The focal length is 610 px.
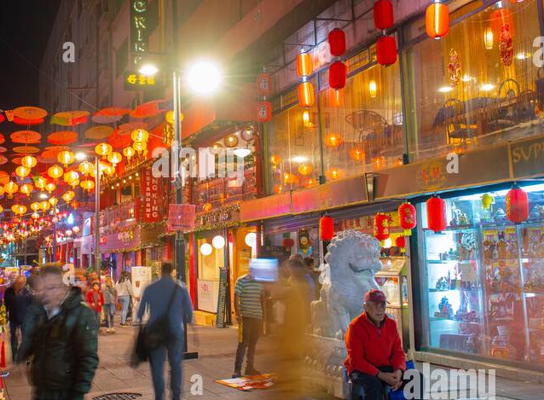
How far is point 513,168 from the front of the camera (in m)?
10.6

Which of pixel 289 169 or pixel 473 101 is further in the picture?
pixel 289 169

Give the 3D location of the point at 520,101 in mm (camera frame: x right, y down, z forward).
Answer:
(4264, -1720, 11217)

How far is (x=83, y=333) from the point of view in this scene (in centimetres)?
477

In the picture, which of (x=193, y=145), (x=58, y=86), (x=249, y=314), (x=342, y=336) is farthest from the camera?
(x=58, y=86)

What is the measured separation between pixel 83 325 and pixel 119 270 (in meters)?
32.5

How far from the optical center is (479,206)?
1205cm

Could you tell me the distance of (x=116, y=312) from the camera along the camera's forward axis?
24322mm

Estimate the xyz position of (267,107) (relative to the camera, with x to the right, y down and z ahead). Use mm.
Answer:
(-191, -2821, 18606)

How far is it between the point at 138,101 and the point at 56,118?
47.7ft

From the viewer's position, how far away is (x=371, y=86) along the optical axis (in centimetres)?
1490

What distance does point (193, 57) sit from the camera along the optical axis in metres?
23.7

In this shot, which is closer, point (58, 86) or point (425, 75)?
point (425, 75)

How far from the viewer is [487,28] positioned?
11894mm

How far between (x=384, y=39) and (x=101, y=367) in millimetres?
8828

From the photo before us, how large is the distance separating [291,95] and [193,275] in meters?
9.07

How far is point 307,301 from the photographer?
559 cm

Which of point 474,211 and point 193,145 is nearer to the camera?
point 474,211

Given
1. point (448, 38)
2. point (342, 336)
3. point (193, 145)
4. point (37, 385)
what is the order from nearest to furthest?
point (37, 385) < point (342, 336) < point (448, 38) < point (193, 145)

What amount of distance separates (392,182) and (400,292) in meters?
2.38

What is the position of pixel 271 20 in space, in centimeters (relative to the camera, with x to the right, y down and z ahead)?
(-6, -526, 1796)

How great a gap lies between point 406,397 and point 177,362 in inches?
126

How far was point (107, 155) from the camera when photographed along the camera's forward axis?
877 inches
